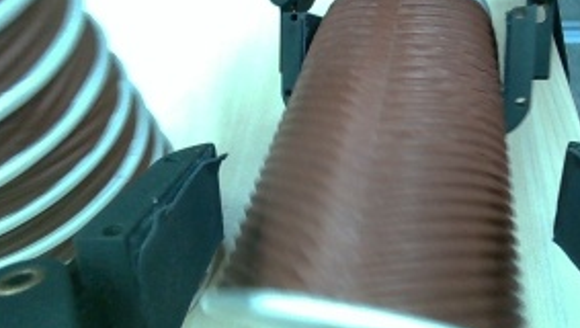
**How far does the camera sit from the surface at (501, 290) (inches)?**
3.8 in

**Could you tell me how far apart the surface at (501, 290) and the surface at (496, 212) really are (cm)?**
1.9 cm

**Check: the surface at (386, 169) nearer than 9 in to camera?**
yes

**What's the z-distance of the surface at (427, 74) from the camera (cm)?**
11.6 cm

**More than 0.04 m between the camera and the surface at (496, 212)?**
yes

